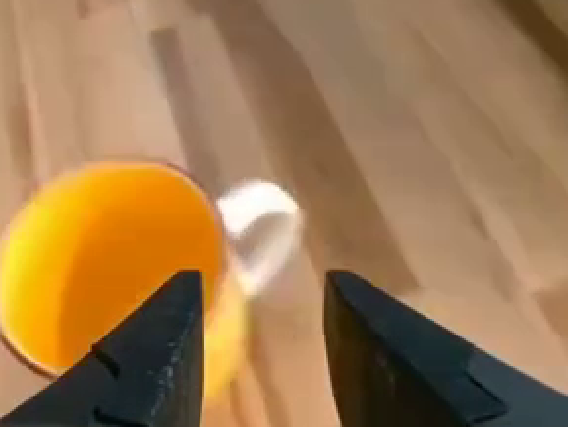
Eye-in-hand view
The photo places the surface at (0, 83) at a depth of 409 millimetres.
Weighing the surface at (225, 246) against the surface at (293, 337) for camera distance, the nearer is the surface at (225, 246).
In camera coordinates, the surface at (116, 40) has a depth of 419 millimetres.
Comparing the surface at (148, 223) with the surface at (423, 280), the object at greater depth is the surface at (423, 280).
